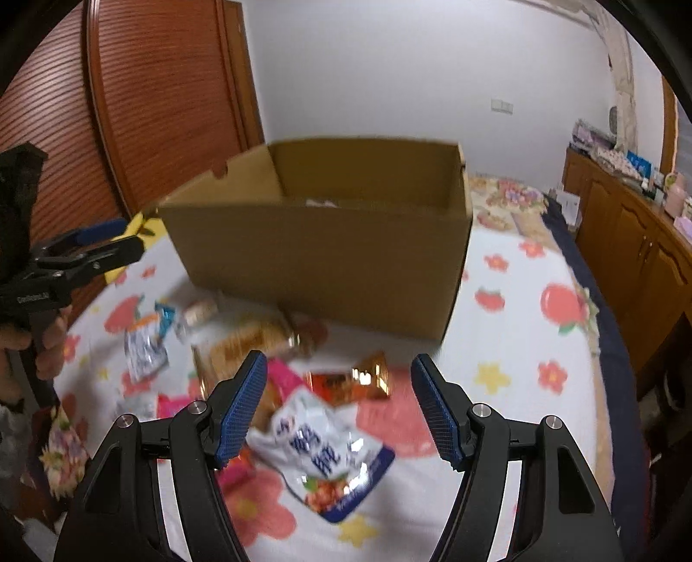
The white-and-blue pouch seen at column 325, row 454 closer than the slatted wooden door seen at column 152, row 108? yes
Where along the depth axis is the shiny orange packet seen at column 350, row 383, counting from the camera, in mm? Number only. 185
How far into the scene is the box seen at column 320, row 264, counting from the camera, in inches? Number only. 7.9
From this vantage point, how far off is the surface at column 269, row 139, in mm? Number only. 2091
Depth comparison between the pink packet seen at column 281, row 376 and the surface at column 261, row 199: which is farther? surface at column 261, row 199
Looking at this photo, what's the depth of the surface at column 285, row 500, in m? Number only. 0.133
